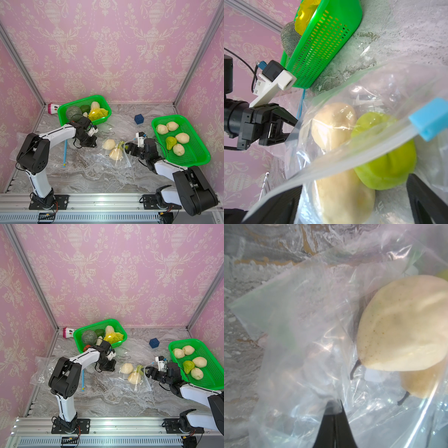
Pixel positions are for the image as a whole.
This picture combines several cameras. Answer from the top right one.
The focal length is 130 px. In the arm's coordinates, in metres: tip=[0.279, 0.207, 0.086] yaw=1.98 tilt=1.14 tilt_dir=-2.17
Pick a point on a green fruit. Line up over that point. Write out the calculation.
Green fruit: at (385, 164)
Going straight down, the gripper lands at: (376, 180)
Gap right in the picture ~ 0.008 m
Gap up in the picture ~ 0.012 m
Picture right, in the arm's axes = (cos(yaw), sin(yaw)) = (cos(1.98), sin(1.98)) = (-0.398, 0.917)
Picture up, in the arm's axes = (-sin(yaw), cos(yaw)) = (-0.917, -0.398)
Move = gap right * picture right + gap up * picture up = 0.008 * (-0.398, 0.917) + 0.012 * (-0.917, -0.398) = (-0.014, 0.003) m
Goal = tip + move = (0.279, 0.207) + (-0.014, 0.003) = (0.265, 0.210) m
Distance to move = sqrt((-0.014)**2 + 0.003**2) = 0.014 m
Lined up already (within 0.02 m)? 0.014 < 0.02, so yes
